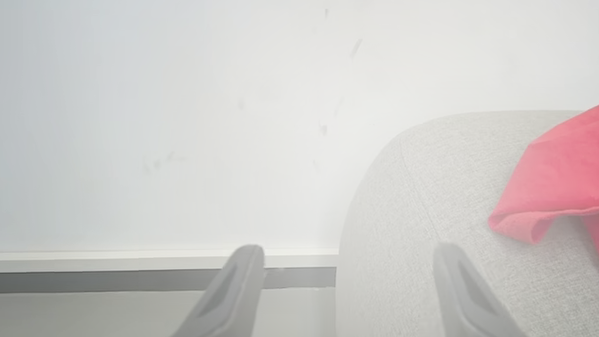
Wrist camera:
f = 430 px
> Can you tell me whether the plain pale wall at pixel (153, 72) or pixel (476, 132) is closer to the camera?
Pixel (476, 132).
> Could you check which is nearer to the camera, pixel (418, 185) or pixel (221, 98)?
Pixel (418, 185).
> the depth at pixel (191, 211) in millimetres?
560 mm.
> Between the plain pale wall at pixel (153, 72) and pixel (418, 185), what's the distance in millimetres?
323 mm.
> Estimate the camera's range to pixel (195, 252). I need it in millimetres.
588 mm.
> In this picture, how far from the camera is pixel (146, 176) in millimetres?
538 mm.
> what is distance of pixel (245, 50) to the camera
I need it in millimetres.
471 mm.
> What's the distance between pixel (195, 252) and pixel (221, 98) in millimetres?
217 mm.
